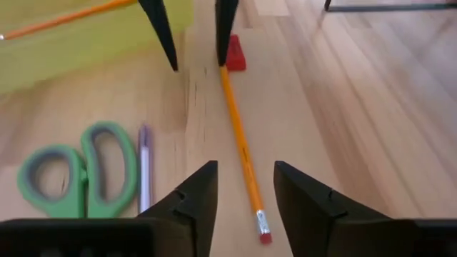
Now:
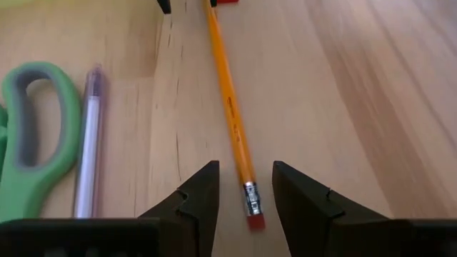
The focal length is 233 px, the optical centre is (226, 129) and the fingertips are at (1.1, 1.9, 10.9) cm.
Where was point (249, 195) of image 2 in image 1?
[260, 220]
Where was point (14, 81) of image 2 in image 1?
[89, 136]
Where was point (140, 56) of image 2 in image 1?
[174, 114]
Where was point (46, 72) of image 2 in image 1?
[110, 128]
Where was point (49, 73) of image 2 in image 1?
[112, 129]
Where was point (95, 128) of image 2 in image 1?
[147, 171]
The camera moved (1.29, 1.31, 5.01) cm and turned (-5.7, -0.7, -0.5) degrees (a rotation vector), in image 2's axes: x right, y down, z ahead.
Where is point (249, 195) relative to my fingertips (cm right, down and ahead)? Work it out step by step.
Same point in image 1: (260, 220)
Lens distortion: small
Corrected for the turn = (260, 220) rotated by (5.7, 0.7, 0.5) degrees = (261, 195)
Shift in x = 261 − 249 = 12 px
Pixels from centre = 261 − 226 = 35 px
Depth = (focal length × move right − pixels from centre × move ahead) ÷ shift = (233 × 1.29 − 35 × 5.01) ÷ 12 = (300.57 − 175.35) ÷ 12 = 125.22 ÷ 12 = 10.4 cm
Right of the camera = (x − centre x) × depth ÷ focal length = (249 − 226) × 10.4 ÷ 233 = 1.0 cm
Down from the camera = (y − centre y) × depth ÷ focal length = (195 − 129) × 10.4 ÷ 233 = 2.9 cm
From the fingertips = (right, down, depth) − fingertips = (1.0, 2.9, 10.4) − (1.1, 1.9, 10.9) = (-0.1, 1.0, -0.5) cm
Would the fingertips close on that exact spot? yes
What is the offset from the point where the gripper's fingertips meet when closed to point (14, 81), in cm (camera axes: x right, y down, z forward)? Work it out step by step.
Same point in image 1: (89, 136)
Lens distortion: small
Corrected for the turn = (89, 136) rotated by (5.7, 0.7, 0.5) degrees = (93, 112)
Shift in x = 93 − 14 = 79 px
Pixels from centre = 93 − 226 = -133 px
Depth = (focal length × move right − pixels from centre × move ahead) ÷ shift = (233 × 1.29 − (-133) × 5.01) ÷ 79 = (300.57 − (-666.33)) ÷ 79 = 966.9 ÷ 79 = 12.2 cm
Right of the camera ≈ -11.3 cm
Down from the camera ≈ -2.5 cm
From the fingertips = (right, down, depth) − fingertips = (-11.3, -2.5, 12.2) − (1.1, 1.9, 10.9) = (-12.4, -4.4, 1.3) cm
Would the fingertips close on that exact spot? no
